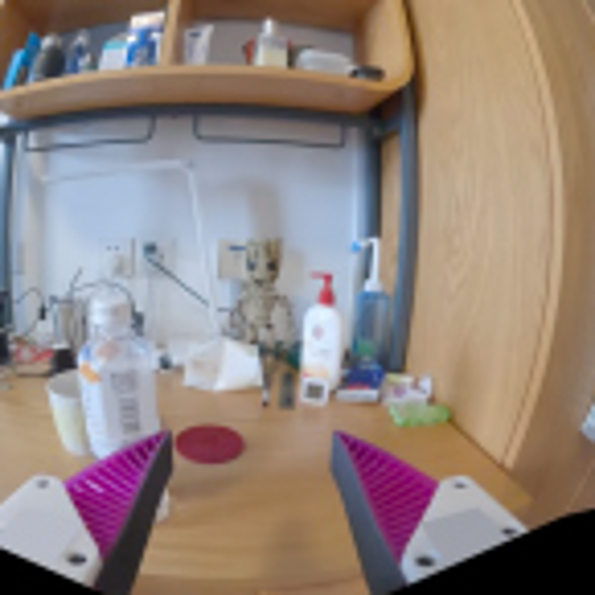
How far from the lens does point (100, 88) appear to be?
0.454 m

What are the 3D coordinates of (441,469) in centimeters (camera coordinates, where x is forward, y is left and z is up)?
(36.7, -17.8, -20.3)

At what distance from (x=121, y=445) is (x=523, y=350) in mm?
421

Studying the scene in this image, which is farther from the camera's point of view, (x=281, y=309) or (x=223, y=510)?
(x=281, y=309)

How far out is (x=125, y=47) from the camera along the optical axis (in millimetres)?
471

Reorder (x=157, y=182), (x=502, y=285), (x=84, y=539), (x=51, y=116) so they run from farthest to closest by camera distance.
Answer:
(x=157, y=182)
(x=51, y=116)
(x=502, y=285)
(x=84, y=539)

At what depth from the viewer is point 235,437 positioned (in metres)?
0.431

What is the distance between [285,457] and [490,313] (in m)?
0.317

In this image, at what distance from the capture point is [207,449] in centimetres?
39.7

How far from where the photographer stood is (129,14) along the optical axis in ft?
1.836

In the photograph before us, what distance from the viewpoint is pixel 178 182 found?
0.714m

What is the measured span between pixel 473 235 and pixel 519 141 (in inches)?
6.16

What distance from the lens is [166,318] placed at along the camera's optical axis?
754mm

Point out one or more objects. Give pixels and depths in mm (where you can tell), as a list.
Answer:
- wooden desk [260,527]: 278 mm
- clear plastic water bottle [116,371]
- wooden panel [486,166]: 417 mm

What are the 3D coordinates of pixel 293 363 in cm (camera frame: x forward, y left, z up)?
(71.1, 0.6, -13.1)

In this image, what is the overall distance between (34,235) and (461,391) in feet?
2.994

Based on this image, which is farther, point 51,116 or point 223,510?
point 51,116

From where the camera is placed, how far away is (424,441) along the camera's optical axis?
17.15 inches
